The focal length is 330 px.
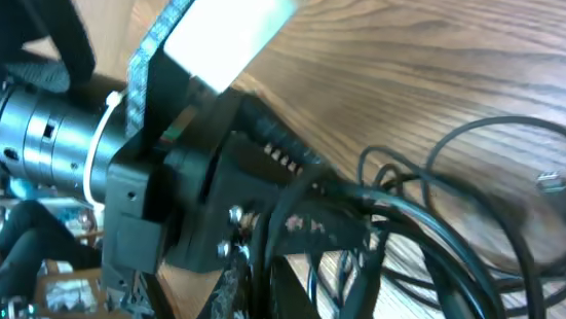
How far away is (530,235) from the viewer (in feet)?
0.705

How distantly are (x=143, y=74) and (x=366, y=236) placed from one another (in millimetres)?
115

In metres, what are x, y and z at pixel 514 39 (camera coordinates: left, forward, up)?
(-0.155, 0.226, 0.080)

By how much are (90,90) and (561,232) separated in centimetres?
26.4

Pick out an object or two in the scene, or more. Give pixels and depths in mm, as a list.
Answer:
- plug (551,182): 210 mm

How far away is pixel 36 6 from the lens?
4.33 inches

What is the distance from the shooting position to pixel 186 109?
13.6 cm

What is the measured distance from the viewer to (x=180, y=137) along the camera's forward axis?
4.71 inches

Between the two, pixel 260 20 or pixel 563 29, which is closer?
pixel 260 20

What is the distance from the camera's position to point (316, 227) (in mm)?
151

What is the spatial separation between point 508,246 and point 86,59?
0.866 feet

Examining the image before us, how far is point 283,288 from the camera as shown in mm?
72

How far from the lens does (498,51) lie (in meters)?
0.231

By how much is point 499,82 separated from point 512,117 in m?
0.026

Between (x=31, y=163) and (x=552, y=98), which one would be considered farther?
(x=552, y=98)

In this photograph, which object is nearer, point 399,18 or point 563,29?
point 563,29

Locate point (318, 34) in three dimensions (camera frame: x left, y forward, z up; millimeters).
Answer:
(-36, 338, 127)

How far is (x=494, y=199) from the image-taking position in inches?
9.01
